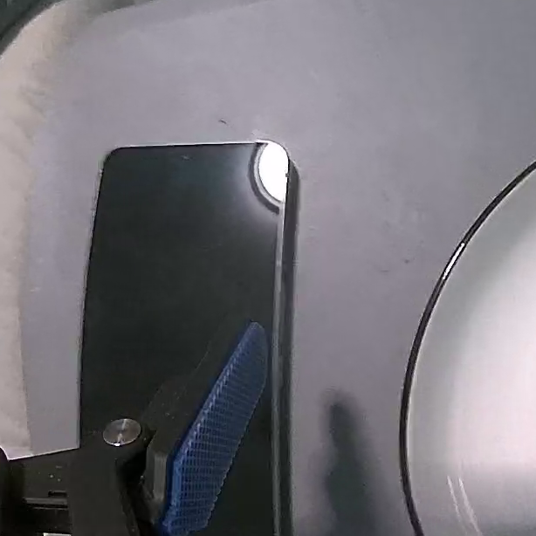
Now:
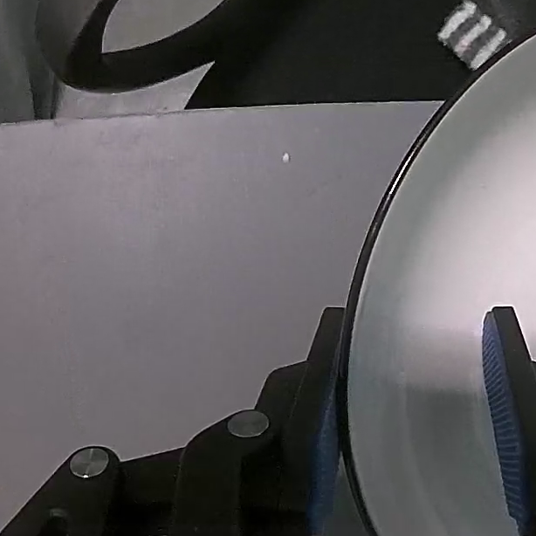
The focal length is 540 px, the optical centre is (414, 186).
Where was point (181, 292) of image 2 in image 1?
out of view
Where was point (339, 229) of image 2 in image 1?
out of view
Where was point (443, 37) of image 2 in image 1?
out of view
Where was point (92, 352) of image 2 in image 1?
out of view
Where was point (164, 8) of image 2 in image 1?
hidden
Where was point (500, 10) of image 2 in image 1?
out of view
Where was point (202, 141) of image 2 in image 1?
out of view
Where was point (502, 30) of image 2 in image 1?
out of view
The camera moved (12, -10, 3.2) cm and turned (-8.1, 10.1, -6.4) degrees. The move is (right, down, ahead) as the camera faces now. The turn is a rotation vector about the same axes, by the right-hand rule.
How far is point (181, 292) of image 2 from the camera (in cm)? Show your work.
Same point in image 1: out of view, so can't triangulate
Estimated depth: about 15.6 cm
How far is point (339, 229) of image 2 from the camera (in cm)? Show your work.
Same point in image 1: out of view, so can't triangulate
Estimated depth: about 17.0 cm
